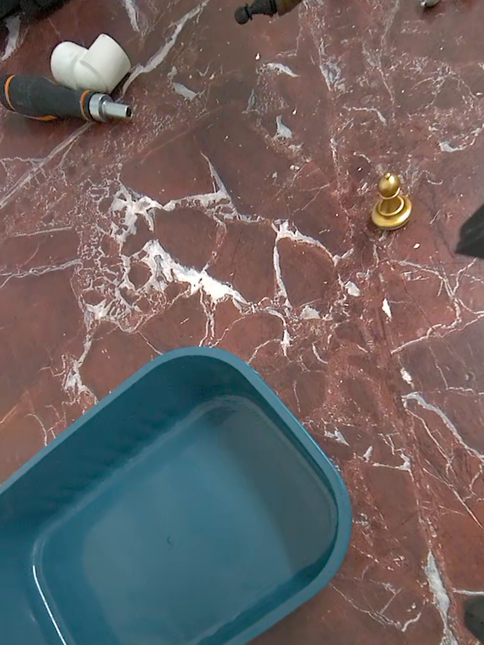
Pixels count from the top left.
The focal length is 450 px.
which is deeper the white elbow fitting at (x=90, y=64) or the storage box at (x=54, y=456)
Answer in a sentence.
The white elbow fitting is further away.

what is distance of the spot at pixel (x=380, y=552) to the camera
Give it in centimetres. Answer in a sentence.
I'd estimate 25.4 cm.

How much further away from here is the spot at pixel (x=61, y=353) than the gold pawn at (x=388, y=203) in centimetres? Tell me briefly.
By about 6.4 cm.

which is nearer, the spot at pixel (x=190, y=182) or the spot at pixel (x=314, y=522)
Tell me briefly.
The spot at pixel (x=314, y=522), it seems.

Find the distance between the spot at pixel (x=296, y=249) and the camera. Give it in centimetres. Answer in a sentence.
The camera is 36.4 cm from the spot at pixel (x=296, y=249).

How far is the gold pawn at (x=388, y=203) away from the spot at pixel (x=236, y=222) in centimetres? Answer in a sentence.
The distance is about 11.2 cm.

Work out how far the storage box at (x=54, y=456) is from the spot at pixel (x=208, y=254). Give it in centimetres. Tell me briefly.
19.7 cm

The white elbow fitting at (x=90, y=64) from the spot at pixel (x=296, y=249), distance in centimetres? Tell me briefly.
Estimated: 27.4 cm.

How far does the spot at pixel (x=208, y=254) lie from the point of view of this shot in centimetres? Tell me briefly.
Approximately 39.0 cm.

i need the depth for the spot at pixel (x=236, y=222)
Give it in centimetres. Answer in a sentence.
It's about 39.3 cm away.

